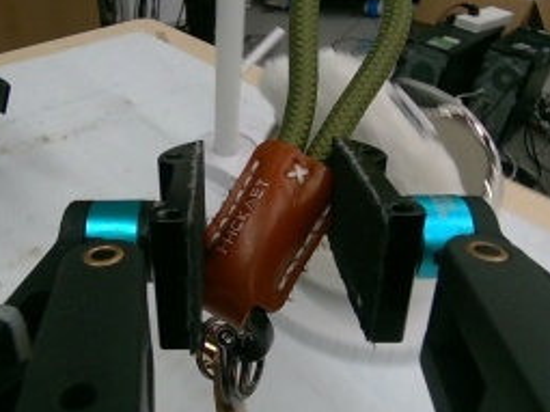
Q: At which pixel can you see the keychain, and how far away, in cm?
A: (264,236), 10 cm
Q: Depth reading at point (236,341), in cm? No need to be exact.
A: Approx. 10 cm.
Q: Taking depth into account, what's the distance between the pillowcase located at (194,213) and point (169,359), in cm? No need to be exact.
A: Not in the image.
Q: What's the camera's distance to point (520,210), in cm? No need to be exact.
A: Approx. 40 cm.
